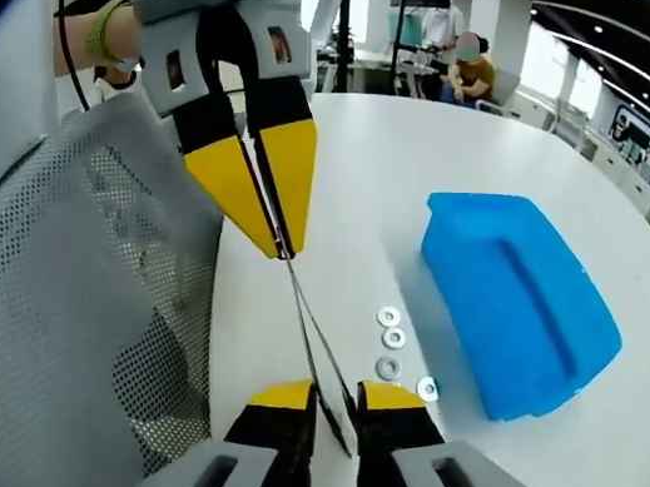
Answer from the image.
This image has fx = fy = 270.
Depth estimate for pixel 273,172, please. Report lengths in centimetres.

8.6 cm.

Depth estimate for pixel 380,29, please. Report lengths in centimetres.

300.8 cm.

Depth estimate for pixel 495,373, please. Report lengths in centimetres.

11.5 cm.

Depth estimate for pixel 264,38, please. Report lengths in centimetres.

7.9 cm.

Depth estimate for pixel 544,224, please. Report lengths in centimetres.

17.4 cm.

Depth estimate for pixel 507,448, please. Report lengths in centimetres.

9.7 cm.

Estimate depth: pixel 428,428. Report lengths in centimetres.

6.0 cm.

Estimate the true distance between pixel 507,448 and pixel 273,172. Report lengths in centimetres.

20.2 cm.

